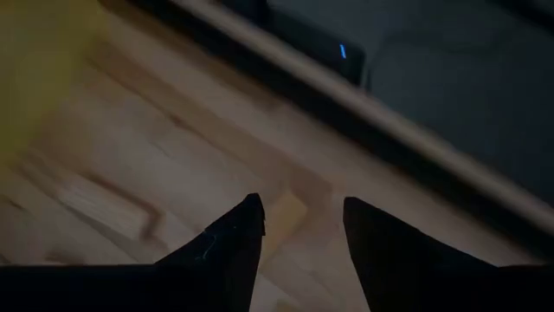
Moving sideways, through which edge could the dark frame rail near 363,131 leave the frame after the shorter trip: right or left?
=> right
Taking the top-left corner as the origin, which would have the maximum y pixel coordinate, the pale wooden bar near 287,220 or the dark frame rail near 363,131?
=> the pale wooden bar
